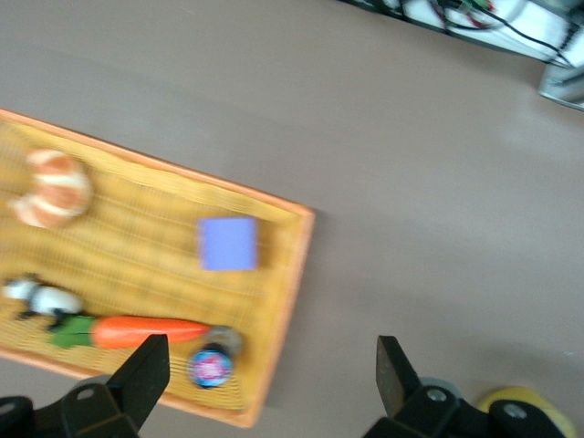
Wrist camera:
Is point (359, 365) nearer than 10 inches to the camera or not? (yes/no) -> No
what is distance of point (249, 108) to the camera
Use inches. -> The depth is 18.5 inches.
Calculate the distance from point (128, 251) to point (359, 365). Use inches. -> Close to 14.1 inches.
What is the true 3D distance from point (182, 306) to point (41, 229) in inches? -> Looks like 8.4 inches.
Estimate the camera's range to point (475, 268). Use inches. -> Close to 19.6 inches.
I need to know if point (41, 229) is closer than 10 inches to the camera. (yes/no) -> No
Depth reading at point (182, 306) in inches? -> Around 19.1 inches.
